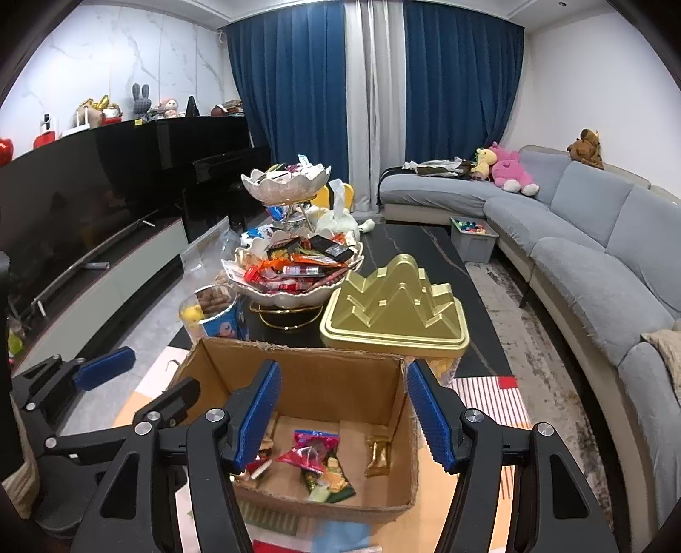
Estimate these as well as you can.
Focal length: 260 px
The distance between the camera and point 542,410 comes out to 66 centimetres.
A string stretched from point 385,165 to point 424,478 would measure 252 centimetres.
The camera sees point 385,165 at a depth of 230 centimetres.
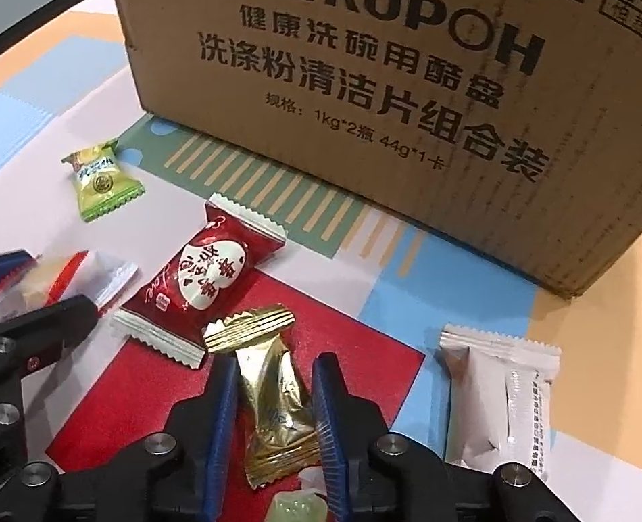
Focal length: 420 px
The distance between the camera and point 416,42 comes out to 11 centimetres.
A string stretched from point 282,201 to point 60,11 would measure 131 centimetres.
The camera sees point 547,189 at a depth of 12 centimetres.
